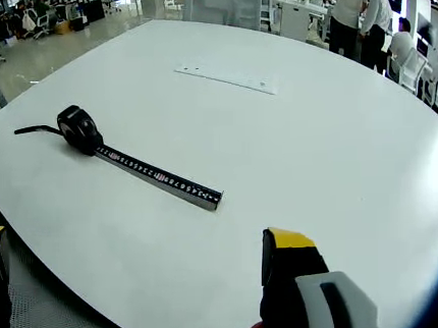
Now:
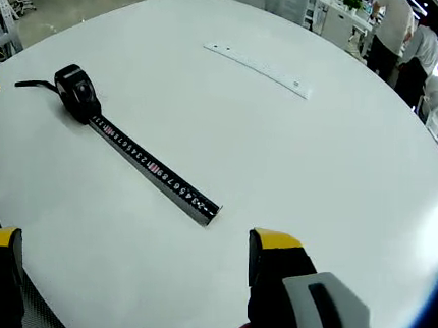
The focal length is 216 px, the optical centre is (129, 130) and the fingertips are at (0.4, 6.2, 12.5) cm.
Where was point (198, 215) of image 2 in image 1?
[206, 203]
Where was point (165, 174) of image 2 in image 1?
[171, 179]
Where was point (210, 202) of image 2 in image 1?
[213, 191]
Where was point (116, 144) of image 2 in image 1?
[123, 165]
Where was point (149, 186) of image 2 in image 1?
[158, 192]
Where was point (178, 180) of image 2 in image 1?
[183, 181]
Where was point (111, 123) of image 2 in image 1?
[115, 150]
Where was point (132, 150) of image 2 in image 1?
[139, 167]
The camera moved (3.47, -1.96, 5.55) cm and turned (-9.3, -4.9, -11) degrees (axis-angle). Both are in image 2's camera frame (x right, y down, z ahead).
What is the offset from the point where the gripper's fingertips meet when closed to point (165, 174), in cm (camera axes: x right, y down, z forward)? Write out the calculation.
Same point in image 1: (171, 179)
Lens distortion: small
With the camera's turn undone = (171, 179) rotated by (9.3, 4.9, 11) degrees = (182, 153)
Disparity in y = 153 - 174 = -21 px
Pixels from centre = 153 - 130 = 23 px
Depth = (focal length * move down - pixels from centre * move ahead) / disparity = (216 * (-1.96) - 23 * 5.55) / (-21) = (-423.36 - 127.65) / (-21) = -551.01 / (-21) = 26.2 cm
Right of the camera ~ 4.5 cm
Down from the camera ~ 5.5 cm
Offset = (right, down, depth) - fingertips = (4.5, 5.5, 26.2) - (0.4, 6.2, 12.5) = (4.1, -0.7, 13.7) cm
If I closed now, would that point be between the fingertips? no
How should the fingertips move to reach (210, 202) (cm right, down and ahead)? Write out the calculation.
Same point in image 1: (213, 191)
Lens distortion: significant, but it mostly cancels in the depth
With the camera's turn undone = (213, 191) rotated by (9.3, 4.9, 11) degrees = (221, 173)
Disparity in y = 173 - 202 = -29 px
Pixels from centre = 173 - 130 = 43 px
Depth = (focal length * move down - pixels from centre * move ahead) / disparity = (216 * (-1.96) - 43 * 5.55) / (-29) = (-423.36 - 238.65) / (-29) = -662.01 / (-29) = 22.8 cm
Right of the camera ~ 9.3 cm
Down from the camera ~ 8.3 cm
Offset = (right, down, depth) - fingertips = (9.3, 8.3, 22.8) - (0.4, 6.2, 12.5) = (8.9, 2.1, 10.3) cm
If I closed now, would that point be between the fingertips? no
